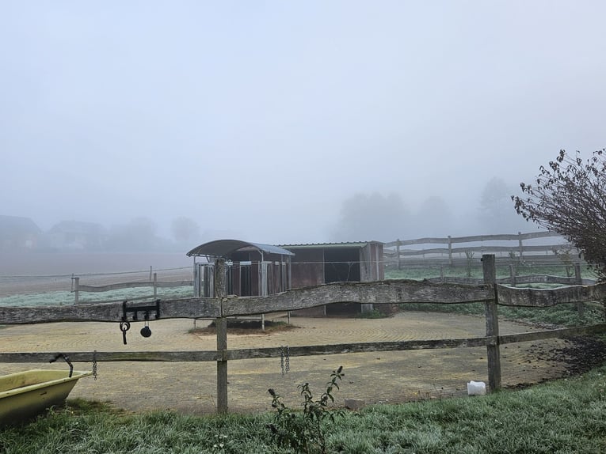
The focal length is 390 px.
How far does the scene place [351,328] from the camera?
1193 cm

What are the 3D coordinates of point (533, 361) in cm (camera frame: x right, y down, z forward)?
(390, 229, 657)

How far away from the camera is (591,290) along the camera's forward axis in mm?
5551

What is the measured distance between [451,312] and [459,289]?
11879 millimetres

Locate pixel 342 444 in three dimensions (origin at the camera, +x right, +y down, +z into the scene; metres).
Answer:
(0.29, 1.60, 2.84)

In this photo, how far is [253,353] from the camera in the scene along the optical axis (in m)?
3.97

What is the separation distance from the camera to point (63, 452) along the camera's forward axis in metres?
2.75

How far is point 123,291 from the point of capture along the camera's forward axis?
85.4 feet

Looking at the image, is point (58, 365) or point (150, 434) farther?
point (58, 365)

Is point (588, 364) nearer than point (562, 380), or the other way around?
point (562, 380)

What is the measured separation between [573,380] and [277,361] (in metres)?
4.79

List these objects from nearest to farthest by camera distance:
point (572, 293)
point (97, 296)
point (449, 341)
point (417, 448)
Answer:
point (417, 448) → point (449, 341) → point (572, 293) → point (97, 296)

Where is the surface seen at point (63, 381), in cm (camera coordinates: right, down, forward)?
(-214, 139, 347)

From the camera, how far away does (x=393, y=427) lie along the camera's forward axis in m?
3.19

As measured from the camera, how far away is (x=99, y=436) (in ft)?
9.74

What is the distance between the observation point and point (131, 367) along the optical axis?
7.00 m

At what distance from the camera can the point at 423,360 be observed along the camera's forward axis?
23.5ft

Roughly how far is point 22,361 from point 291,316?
12775 mm

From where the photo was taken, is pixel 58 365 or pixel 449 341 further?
pixel 58 365

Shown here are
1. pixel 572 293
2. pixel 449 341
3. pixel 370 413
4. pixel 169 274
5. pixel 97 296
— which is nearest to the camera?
pixel 370 413

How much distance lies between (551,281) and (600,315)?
1.69 meters

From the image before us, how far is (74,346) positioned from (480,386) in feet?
30.1

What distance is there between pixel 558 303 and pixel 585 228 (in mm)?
2565
